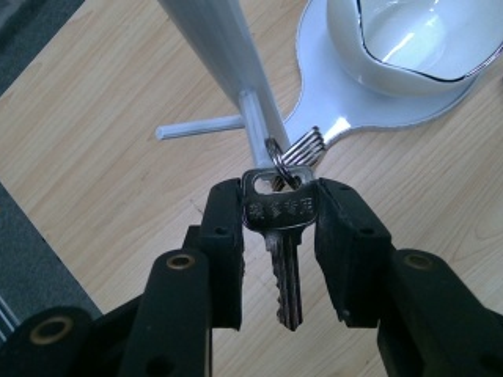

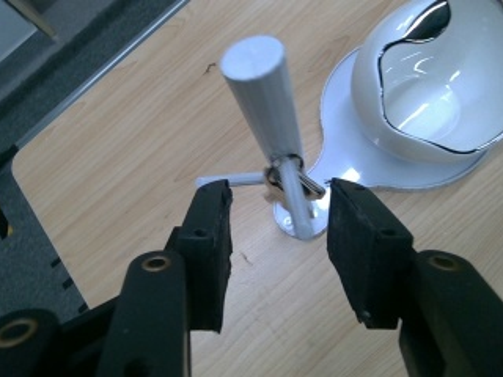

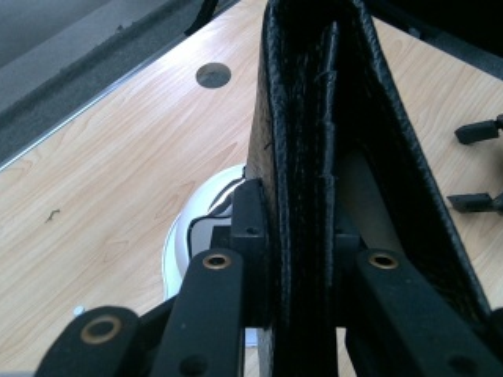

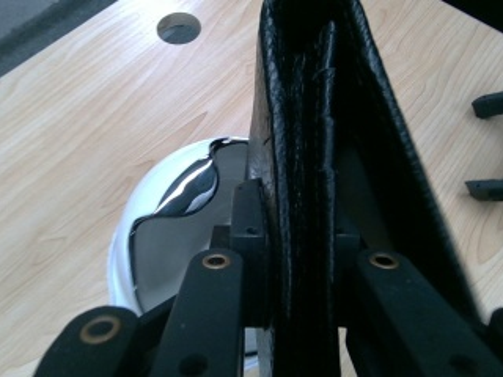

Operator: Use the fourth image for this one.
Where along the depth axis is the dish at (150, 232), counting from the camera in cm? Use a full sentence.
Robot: In camera coordinates, the dish at (150, 232) has a depth of 17.3cm.
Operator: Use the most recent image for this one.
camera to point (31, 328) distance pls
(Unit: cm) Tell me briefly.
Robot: Point (31, 328) is at a depth of 25.3cm.
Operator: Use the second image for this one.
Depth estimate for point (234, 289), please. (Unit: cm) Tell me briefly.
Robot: The depth of point (234, 289) is 34.0cm.
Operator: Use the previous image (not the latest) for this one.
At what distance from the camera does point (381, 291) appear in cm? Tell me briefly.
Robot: The distance between the lens and point (381, 291) is 6.5cm.
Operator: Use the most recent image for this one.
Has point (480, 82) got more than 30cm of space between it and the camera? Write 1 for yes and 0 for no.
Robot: 1
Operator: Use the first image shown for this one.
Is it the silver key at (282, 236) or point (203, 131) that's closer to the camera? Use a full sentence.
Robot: Between the silver key at (282, 236) and point (203, 131), the lens is nearest to the silver key at (282, 236).
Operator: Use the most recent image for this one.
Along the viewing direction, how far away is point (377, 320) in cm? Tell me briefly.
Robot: The photo places point (377, 320) at a depth of 6.2cm.
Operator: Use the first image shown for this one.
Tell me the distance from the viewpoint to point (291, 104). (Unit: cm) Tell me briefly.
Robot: The distance between the lens and point (291, 104) is 33.3cm.
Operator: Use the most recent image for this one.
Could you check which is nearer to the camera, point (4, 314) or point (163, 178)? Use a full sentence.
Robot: Of the two, point (4, 314) and point (163, 178), the one nearest the camera is point (163, 178).
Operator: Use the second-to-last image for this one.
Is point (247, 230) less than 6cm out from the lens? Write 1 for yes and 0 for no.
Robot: 0
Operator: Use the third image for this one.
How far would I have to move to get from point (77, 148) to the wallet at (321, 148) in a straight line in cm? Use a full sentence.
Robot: The straight-line distance between point (77, 148) and the wallet at (321, 148) is 41.3cm.
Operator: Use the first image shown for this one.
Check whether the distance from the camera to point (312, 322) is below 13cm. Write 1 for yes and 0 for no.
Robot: 0
